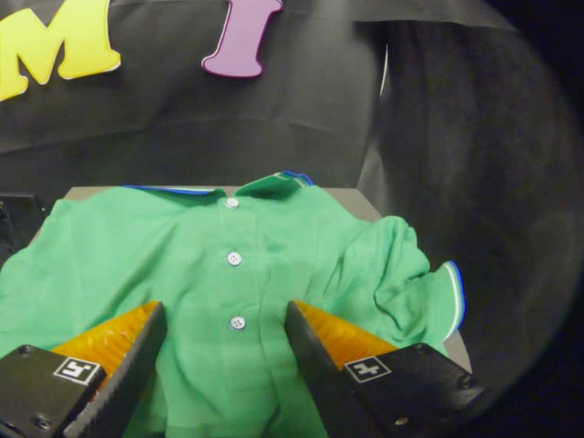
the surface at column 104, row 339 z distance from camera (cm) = 7.3
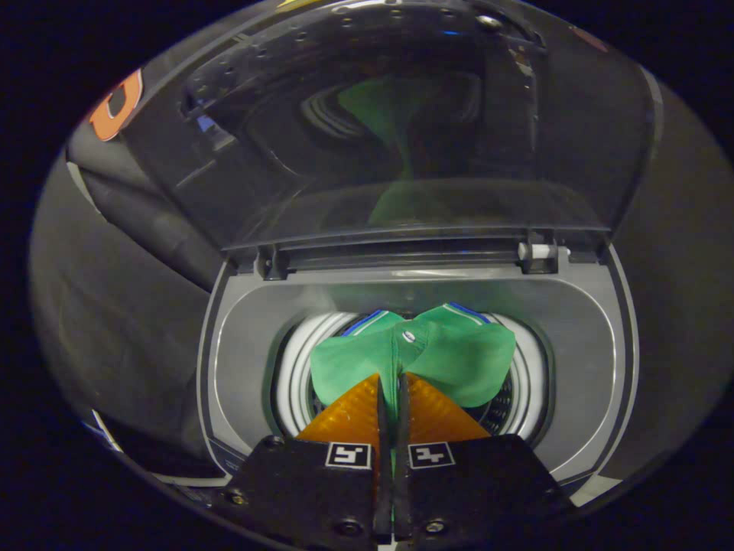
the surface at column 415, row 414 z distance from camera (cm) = 8.5
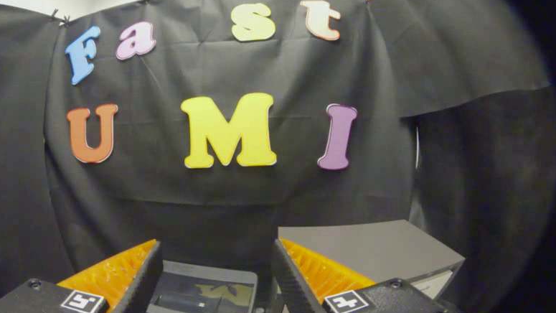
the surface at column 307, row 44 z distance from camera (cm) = 86.2
